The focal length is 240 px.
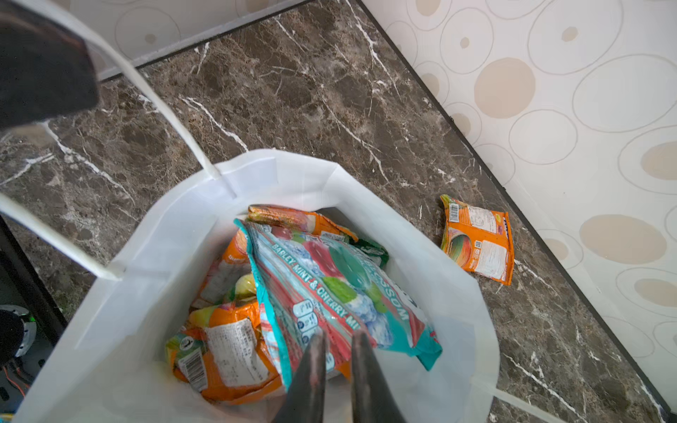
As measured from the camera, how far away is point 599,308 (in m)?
0.523

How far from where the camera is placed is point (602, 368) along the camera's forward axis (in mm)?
475

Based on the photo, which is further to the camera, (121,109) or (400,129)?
(400,129)

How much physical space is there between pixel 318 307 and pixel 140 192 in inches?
14.24

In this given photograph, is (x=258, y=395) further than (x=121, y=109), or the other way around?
(x=121, y=109)

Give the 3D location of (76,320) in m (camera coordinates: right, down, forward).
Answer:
(-0.121, 0.048, 0.109)

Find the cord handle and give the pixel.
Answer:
(102, 269)

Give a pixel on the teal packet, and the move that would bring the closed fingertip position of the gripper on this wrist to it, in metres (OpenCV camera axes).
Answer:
(329, 278), offset (-0.005, -0.006, 0.066)

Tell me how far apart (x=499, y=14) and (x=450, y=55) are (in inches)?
4.03

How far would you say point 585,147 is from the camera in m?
0.402

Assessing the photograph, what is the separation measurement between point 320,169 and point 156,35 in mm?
496

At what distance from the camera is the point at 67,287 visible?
31.1 cm

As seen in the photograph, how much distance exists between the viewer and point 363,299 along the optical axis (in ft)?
0.519

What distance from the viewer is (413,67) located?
564 millimetres

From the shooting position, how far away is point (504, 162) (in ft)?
1.711

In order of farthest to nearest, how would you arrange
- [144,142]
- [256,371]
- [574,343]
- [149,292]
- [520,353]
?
[574,343] → [520,353] → [144,142] → [256,371] → [149,292]

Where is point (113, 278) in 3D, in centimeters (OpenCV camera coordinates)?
(-10.8, 3.1, 11.4)

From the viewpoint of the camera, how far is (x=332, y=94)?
473 millimetres

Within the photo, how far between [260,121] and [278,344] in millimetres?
381
